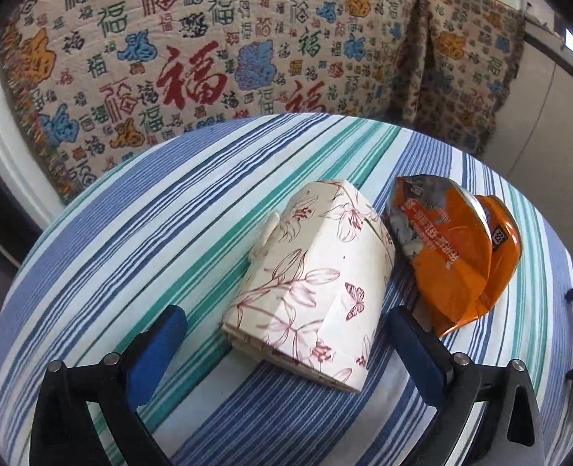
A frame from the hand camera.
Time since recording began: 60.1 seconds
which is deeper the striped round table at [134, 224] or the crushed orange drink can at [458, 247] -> The striped round table.
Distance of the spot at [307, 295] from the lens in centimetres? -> 7.5 cm.
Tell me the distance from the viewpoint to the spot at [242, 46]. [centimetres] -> 30.9 cm.
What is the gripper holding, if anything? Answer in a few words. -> nothing, its jaws are open
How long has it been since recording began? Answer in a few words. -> 60.1 seconds
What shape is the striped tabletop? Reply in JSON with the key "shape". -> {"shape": "round"}
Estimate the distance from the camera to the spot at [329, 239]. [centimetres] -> 8.7 cm.
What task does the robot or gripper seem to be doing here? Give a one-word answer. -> picking
